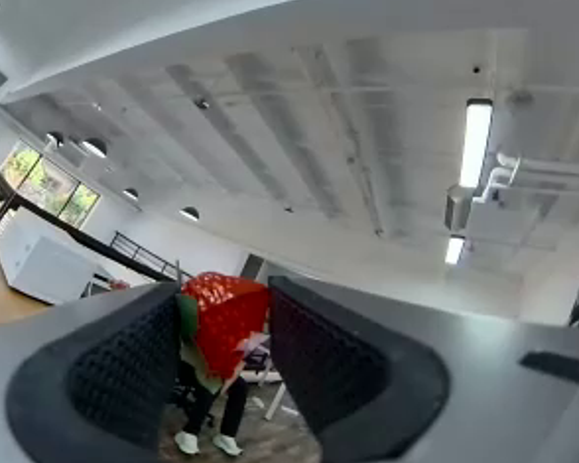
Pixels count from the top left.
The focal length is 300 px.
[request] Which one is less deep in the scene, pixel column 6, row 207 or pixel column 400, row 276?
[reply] pixel column 6, row 207
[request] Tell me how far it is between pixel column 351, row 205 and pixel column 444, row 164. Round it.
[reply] about 2.7 m
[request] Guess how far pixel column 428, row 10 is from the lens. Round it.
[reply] about 0.8 m
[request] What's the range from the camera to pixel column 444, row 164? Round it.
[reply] about 3.6 m
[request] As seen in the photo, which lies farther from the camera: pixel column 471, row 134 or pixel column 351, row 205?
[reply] pixel column 351, row 205
